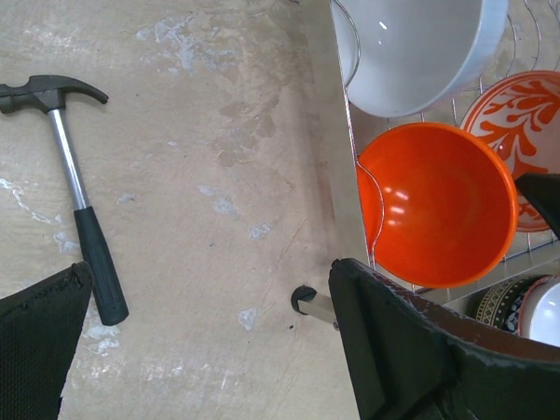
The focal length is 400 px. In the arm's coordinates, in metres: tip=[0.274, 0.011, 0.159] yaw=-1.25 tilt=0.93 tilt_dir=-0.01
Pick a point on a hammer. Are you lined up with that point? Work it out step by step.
Hammer: pixel (42, 94)
Where the gripper would land if lowered straight down: (144, 241)
Gap right in the picture ≈ -0.066 m
Gap up in the picture ≈ 0.092 m
Picture right, in the arm's axes = (cos(yaw), sin(yaw)) = (cos(-1.25), sin(-1.25)) = (0.315, -0.949)
Picture up, in the arm's axes = (-sin(yaw), cos(yaw)) = (0.949, 0.315)
Move = gap right · picture right + gap up · picture up = -0.066 · (0.315, -0.949) + 0.092 · (0.949, 0.315) = (0.067, 0.092) m
Target = tip + move = (0.274, 0.011) + (0.067, 0.092) = (0.341, 0.103) m
Distance to move = √(0.067² + 0.092²) = 0.114 m
Lined up (within 0.02 m)? 0.114 ≥ 0.02, so no
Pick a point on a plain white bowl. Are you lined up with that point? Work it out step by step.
Plain white bowl: pixel (429, 17)
Where the gripper would land if lowered straight down: (144, 241)
Gap right in the picture ≈ 0.150 m
Gap up in the picture ≈ 0.140 m
Picture right, in the arm's axes = (cos(yaw), sin(yaw)) = (cos(-1.25), sin(-1.25)) = (0.315, -0.949)
Picture up, in the arm's axes = (-sin(yaw), cos(yaw)) = (0.949, 0.315)
Move = gap right · picture right + gap up · picture up = 0.150 · (0.315, -0.949) + 0.140 · (0.949, 0.315) = (0.180, -0.098) m
Target = tip + move = (0.274, 0.011) + (0.180, -0.098) = (0.454, -0.087) m
Distance to move = √(0.180² + (-0.098)²) = 0.205 m
Lined up (within 0.02 m)? 0.205 ≥ 0.02, so no
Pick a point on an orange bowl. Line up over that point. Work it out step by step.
Orange bowl: pixel (440, 173)
Where the gripper would land if lowered straight down: (144, 241)
Gap right in the picture ≈ 0.187 m
Gap up in the picture ≈ 0.047 m
Picture right, in the arm's axes = (cos(yaw), sin(yaw)) = (cos(-1.25), sin(-1.25)) = (0.315, -0.949)
Picture up, in the arm's axes = (-sin(yaw), cos(yaw)) = (0.949, 0.315)
Move = gap right · picture right + gap up · picture up = 0.187 · (0.315, -0.949) + 0.047 · (0.949, 0.315) = (0.104, -0.163) m
Target = tip + move = (0.274, 0.011) + (0.104, -0.163) = (0.378, -0.152) m
Distance to move = √(0.104² + (-0.163)²) = 0.193 m
Lined up already (within 0.02 m)? 0.193 ≥ 0.02, so no
